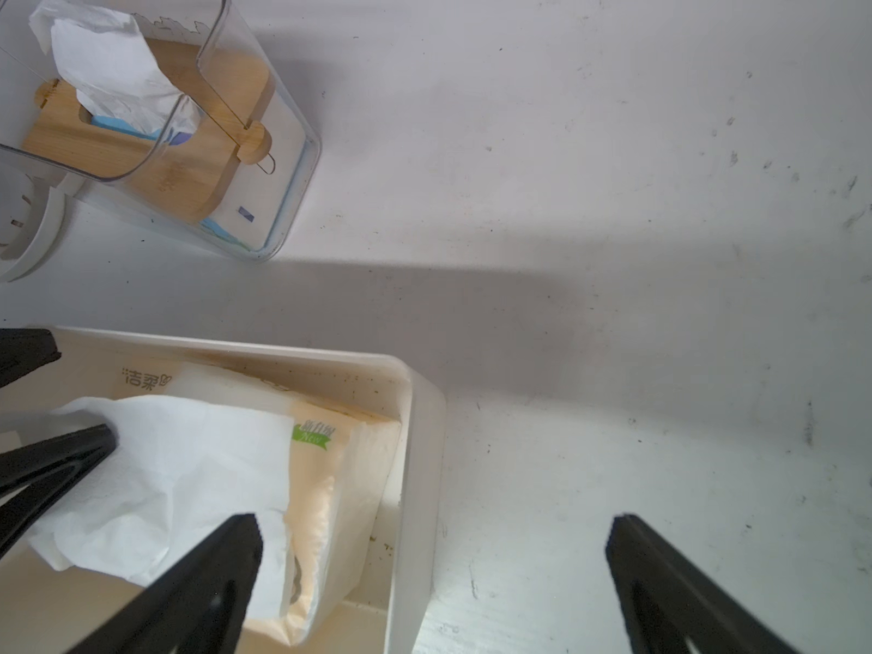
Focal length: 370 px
gripper-frame offset to the tissue paper at (x=92, y=39) (cm) = left 17.5, up 12.5, forward 16.4
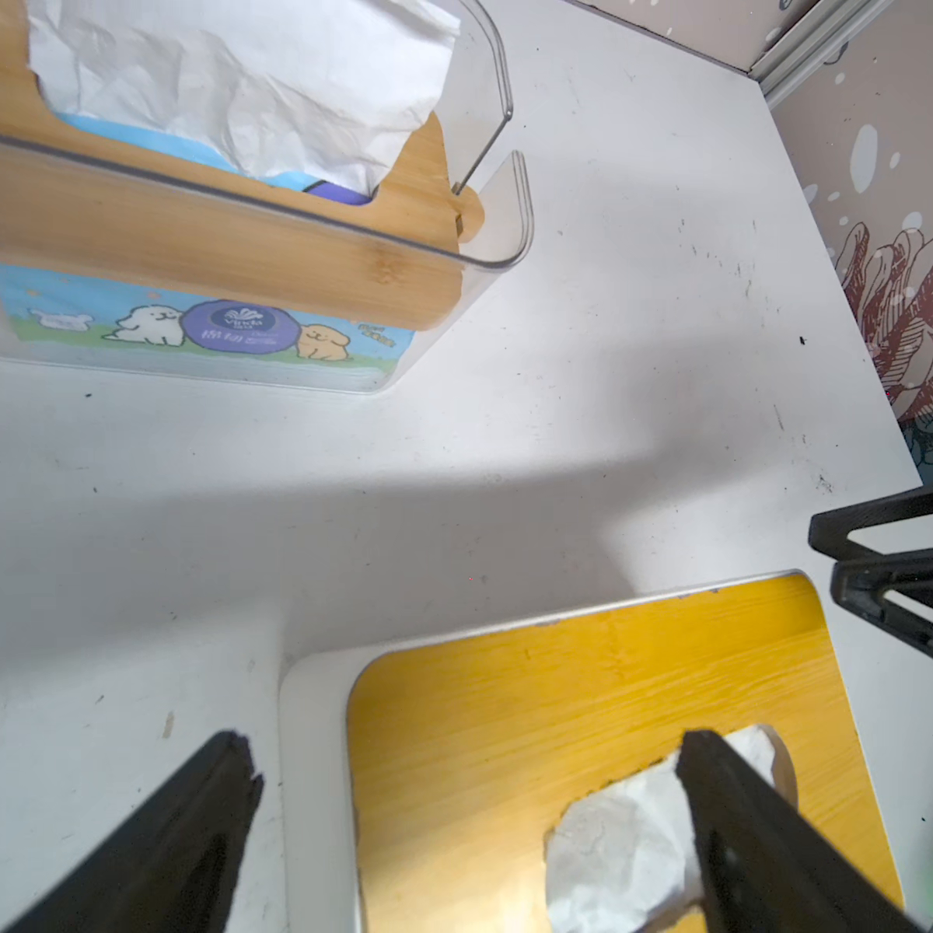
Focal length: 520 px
gripper-frame offset to the tissue paper at (x=305, y=85) (cm) = left 5.0, up 11.0, forward 12.7
